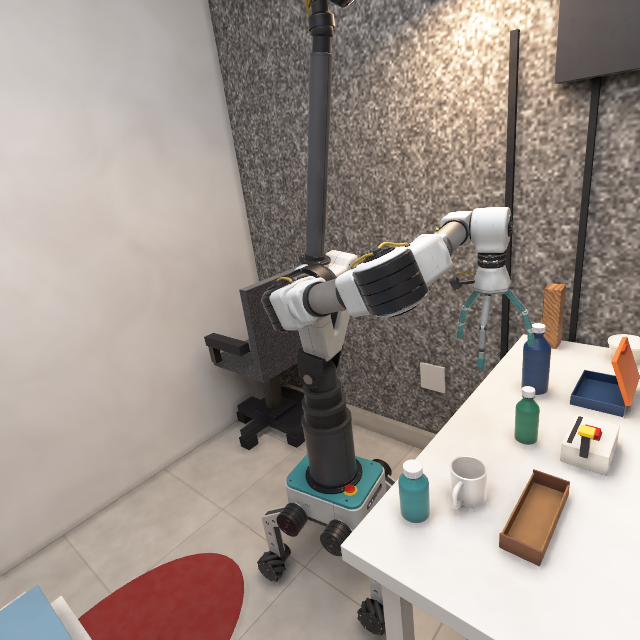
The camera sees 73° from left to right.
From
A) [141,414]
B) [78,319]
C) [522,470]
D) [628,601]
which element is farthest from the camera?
[141,414]

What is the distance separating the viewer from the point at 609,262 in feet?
4.529

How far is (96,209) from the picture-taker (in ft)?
5.989

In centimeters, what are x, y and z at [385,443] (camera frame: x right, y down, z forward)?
(33.7, 63.5, 223.3)

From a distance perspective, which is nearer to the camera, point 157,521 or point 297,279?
point 297,279

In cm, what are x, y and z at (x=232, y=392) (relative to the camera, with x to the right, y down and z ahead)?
(-51.2, 42.4, 254.0)

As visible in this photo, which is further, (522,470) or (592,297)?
(592,297)

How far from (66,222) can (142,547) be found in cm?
136.8

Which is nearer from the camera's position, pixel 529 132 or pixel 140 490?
pixel 529 132

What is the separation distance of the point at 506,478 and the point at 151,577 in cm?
141.9

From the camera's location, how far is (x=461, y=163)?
1569mm

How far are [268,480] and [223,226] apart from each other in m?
1.320

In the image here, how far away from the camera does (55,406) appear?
71.58 inches

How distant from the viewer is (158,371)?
215.6 centimetres

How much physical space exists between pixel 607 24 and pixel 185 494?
232.3 centimetres

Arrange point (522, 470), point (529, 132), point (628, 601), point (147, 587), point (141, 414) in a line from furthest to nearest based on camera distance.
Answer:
point (141, 414), point (147, 587), point (529, 132), point (522, 470), point (628, 601)

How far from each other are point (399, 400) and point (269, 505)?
2.593 feet

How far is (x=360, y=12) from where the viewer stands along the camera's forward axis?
1613 mm

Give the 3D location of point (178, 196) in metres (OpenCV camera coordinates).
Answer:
(-0.684, -0.597, 2.099)

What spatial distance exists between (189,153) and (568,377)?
1.874m

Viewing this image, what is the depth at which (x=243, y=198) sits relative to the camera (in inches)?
94.21

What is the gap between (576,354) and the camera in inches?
55.45

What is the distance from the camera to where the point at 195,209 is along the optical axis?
7.148 ft
